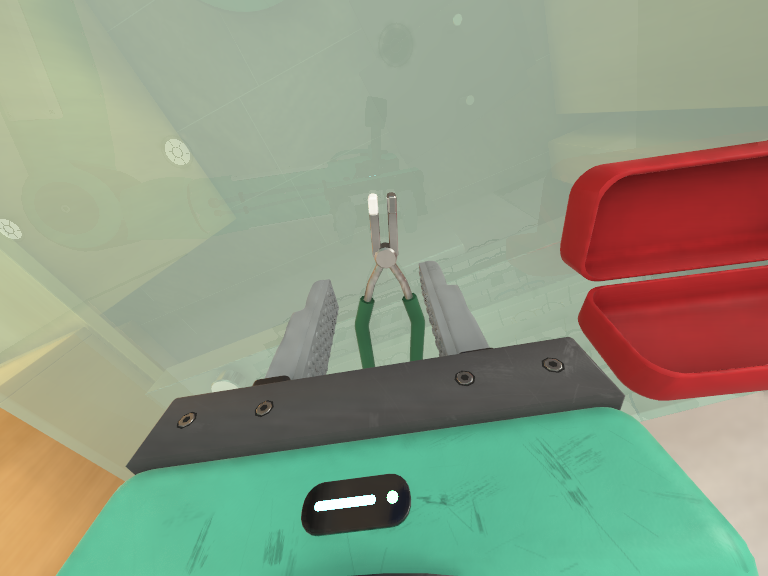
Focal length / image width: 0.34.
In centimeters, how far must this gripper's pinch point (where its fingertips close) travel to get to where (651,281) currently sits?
17.9

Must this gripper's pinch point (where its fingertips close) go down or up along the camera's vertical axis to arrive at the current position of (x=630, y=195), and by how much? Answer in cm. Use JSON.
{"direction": "up", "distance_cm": 6.0}

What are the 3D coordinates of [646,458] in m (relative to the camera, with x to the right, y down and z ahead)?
(0.043, 0.028, 0.048)

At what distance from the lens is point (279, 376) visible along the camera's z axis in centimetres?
9.6

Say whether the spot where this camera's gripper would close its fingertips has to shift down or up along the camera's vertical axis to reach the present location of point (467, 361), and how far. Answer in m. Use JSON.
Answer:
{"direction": "down", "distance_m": 0.020}

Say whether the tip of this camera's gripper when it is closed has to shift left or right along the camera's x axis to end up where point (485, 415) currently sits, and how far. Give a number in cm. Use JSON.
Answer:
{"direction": "right", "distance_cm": 2.5}

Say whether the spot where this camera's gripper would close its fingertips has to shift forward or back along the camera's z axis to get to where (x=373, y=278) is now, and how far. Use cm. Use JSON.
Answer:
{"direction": "forward", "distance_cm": 4.6}

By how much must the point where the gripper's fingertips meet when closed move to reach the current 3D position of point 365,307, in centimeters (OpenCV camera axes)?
(-1.0, 1.6, 5.5)

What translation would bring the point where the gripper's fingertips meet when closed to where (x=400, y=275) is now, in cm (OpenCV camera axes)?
(1.6, -0.8, 4.5)

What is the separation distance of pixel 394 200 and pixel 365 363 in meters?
0.139

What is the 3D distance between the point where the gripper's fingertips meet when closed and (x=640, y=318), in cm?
18.2

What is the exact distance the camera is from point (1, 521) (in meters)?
0.403

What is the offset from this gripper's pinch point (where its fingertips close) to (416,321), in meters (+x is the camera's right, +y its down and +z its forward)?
(0.029, 0.027, 0.063)

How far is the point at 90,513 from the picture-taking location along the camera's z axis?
48.8cm

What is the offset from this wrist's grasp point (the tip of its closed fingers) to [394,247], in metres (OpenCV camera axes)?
(0.011, -0.026, 0.033)

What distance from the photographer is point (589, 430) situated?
0.053 metres

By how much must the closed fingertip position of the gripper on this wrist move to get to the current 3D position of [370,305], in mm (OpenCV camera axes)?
(-6, 14, 55)

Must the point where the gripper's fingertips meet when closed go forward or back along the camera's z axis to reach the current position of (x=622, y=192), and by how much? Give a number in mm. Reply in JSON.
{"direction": "forward", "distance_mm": 25}
